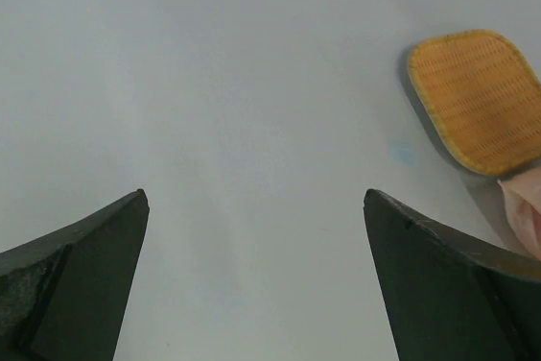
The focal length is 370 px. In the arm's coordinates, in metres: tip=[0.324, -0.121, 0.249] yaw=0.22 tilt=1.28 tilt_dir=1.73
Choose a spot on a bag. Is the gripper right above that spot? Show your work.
Bag: pixel (535, 214)
Spot straight below the gripper: (209, 259)
Error right in the image ≈ 0.348 m
Error up in the image ≈ 0.048 m
Image right, in the arm's axes = (cos(yaw), sin(yaw)) = (cos(0.22), sin(0.22)) = (0.976, 0.218)
Image up, in the arm's axes = (-sin(yaw), cos(yaw)) = (-0.218, 0.976)
Move = error right × image right + error up × image up = 0.348 × (0.976, 0.218) + 0.048 × (-0.218, 0.976) = (0.329, 0.123) m
New position = tip + move = (0.324, -0.121) + (0.329, 0.123) = (0.653, 0.002) m
Length of the move = √(0.329² + 0.123²) = 0.351 m
Lined up (within 0.02 m)? 0.351 ≥ 0.02, so no
